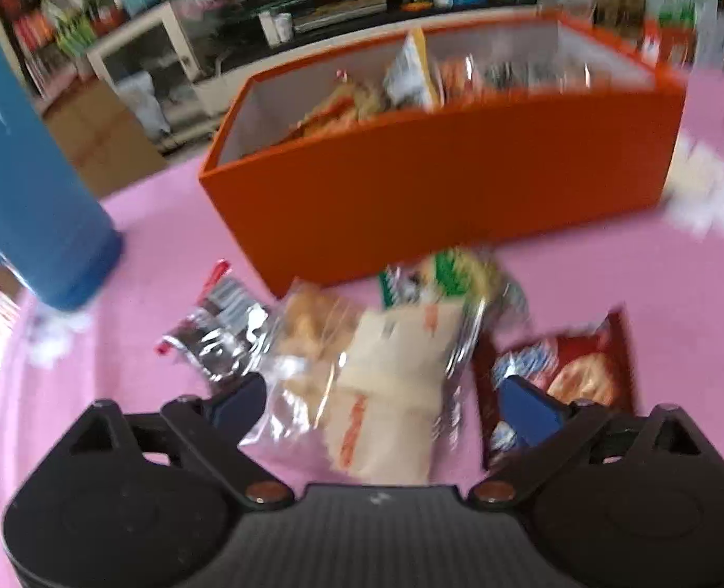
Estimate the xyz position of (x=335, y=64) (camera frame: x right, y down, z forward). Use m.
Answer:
(-0.024, -0.191, 0.285)

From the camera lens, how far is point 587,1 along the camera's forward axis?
995 millimetres

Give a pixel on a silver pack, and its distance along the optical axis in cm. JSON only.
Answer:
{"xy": [219, 329], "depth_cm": 21.7}

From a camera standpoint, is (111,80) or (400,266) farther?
(111,80)

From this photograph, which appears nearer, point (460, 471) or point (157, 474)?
point (157, 474)

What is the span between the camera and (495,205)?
207 mm

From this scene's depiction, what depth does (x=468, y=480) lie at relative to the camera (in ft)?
0.526

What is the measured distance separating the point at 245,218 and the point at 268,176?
0.030 metres

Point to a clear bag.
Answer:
[308,349]

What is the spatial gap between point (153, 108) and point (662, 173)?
175.8 centimetres

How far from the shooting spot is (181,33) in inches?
46.60

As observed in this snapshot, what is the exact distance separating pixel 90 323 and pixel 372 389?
0.301 m

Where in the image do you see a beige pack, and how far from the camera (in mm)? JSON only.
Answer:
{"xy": [397, 386], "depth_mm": 163}

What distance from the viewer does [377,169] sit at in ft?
0.605

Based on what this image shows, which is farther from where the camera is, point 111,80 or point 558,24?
point 111,80

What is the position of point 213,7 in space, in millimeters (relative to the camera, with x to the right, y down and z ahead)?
(-606, -1122, 1148)

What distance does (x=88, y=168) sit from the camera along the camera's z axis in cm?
108.5

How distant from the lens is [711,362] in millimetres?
149

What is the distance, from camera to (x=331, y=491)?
0.061 metres

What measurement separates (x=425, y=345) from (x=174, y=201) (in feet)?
1.162

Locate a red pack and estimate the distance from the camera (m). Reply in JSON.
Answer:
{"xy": [575, 360], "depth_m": 0.153}
